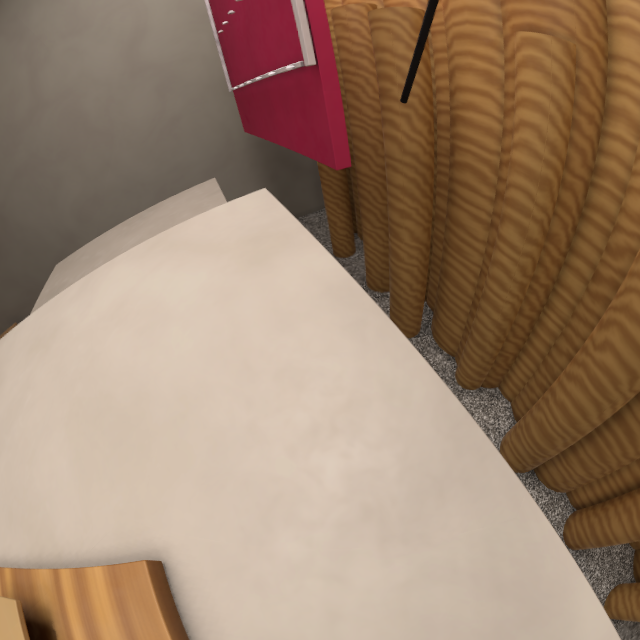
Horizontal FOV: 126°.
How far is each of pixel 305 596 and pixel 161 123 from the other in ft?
6.34

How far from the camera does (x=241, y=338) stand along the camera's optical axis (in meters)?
0.31

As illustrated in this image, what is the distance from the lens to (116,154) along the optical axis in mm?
1214

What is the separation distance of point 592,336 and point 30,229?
259.0 cm

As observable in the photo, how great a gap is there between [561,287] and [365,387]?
0.64m

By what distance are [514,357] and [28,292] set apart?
2.82 meters

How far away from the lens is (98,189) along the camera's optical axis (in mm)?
1283

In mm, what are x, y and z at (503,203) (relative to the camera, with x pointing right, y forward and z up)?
(407, 523, 258)

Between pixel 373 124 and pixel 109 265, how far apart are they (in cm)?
88.7

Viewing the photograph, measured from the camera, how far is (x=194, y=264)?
1.451ft

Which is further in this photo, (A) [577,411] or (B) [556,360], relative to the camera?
(B) [556,360]

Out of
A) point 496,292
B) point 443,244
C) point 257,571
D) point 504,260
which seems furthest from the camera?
point 443,244

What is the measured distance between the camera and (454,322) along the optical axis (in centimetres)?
96.4

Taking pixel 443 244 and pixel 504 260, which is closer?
pixel 504 260

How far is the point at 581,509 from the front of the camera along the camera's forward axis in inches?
20.58

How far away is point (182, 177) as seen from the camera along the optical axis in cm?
150.8

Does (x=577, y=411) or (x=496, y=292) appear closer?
(x=577, y=411)

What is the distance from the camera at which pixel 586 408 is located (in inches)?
15.85

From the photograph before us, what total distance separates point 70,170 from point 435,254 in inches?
79.65

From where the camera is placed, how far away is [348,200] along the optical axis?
1.39 m

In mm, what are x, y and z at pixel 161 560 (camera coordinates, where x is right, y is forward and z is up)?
(-133, 160, -202)

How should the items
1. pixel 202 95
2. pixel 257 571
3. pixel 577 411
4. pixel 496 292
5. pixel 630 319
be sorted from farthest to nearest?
pixel 202 95
pixel 496 292
pixel 577 411
pixel 630 319
pixel 257 571

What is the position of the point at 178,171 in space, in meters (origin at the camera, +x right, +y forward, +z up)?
(-0.860, 1.472, 0.902)
